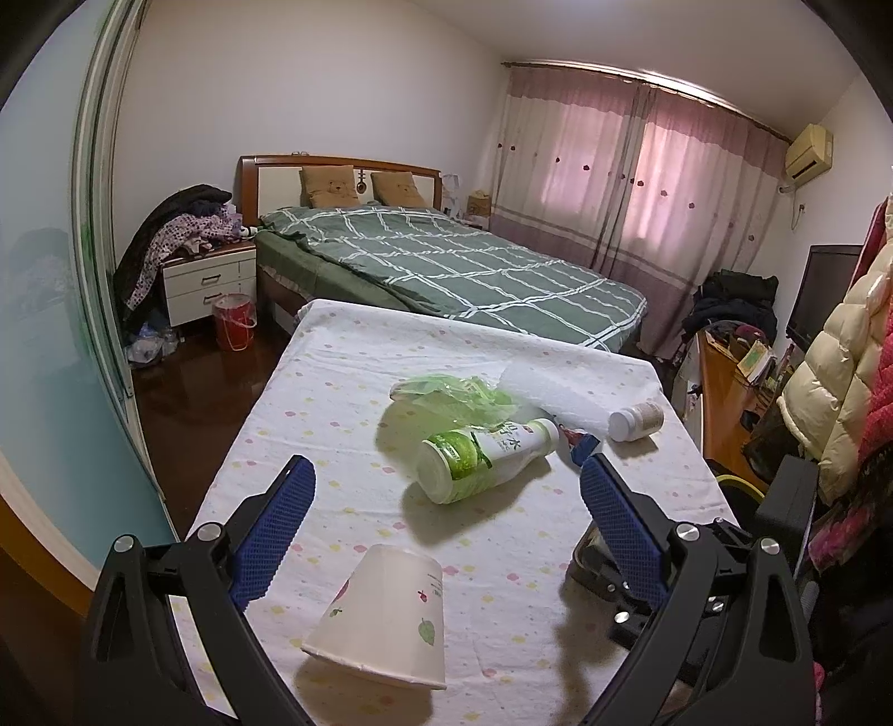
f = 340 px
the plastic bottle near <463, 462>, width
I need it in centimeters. 5.3 centimeters
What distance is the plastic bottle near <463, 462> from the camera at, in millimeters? 263 millimeters
